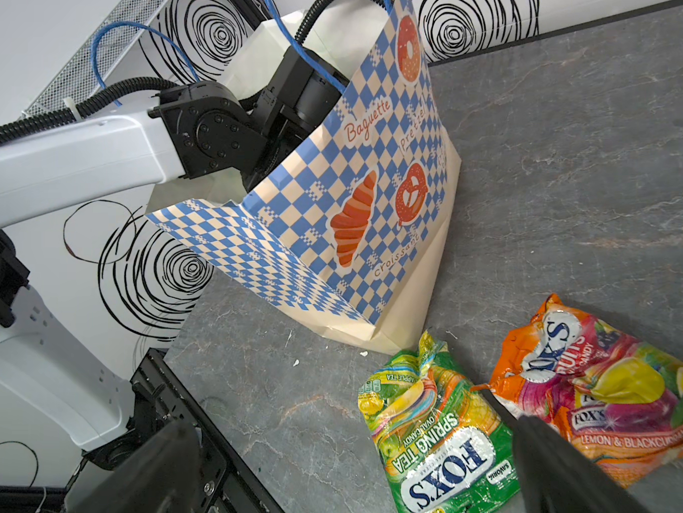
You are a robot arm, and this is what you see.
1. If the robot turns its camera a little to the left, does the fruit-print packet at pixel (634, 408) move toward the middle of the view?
no
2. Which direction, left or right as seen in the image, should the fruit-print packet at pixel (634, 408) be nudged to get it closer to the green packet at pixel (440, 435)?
left
